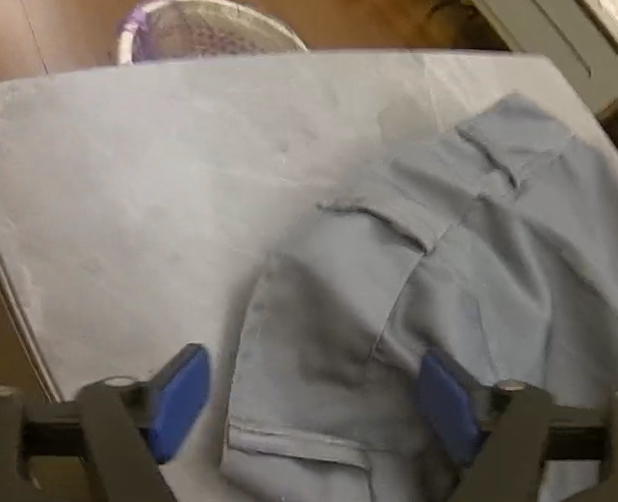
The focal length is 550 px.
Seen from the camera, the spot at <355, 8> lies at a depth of 144.8 cm.
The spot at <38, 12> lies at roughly 86.6 cm from the camera.
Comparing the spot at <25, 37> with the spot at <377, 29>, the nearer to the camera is the spot at <25, 37>.
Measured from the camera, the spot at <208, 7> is 68.8 cm away.
